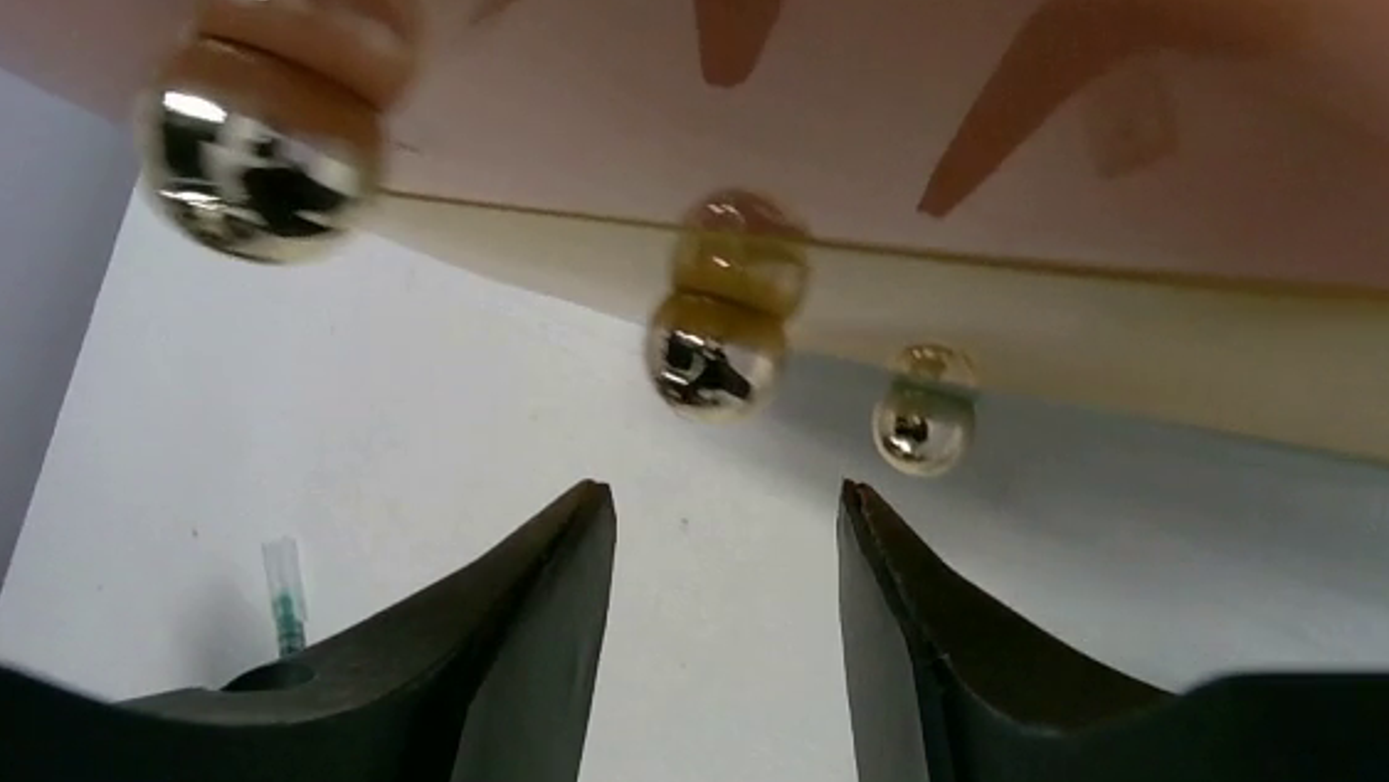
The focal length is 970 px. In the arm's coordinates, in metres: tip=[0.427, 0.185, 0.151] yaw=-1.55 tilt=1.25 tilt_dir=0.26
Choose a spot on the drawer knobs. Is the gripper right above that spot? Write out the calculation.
Drawer knobs: pixel (711, 356)
Spot straight below the gripper: (1034, 578)
Offset right in the image ~ 0.004 m
Offset up in the image ~ 0.021 m
Image right, in the arm's axes = (cos(yaw), sin(yaw)) = (cos(-1.55), sin(-1.55)) = (0.021, -1.000)
Image up, in the arm's axes = (-sin(yaw), cos(yaw)) = (1.000, 0.021)
Move = offset right * image right + offset up * image up = 0.004 * (0.021, -1.000) + 0.021 * (1.000, 0.021) = (0.021, -0.004) m
Goal = tip + move = (0.427, 0.185) + (0.021, -0.004) = (0.448, 0.181) m
Length of the move = sqrt(0.021**2 + (-0.004)**2) = 0.021 m
Lined up (within 0.02 m)? 0.021 >= 0.02, so no
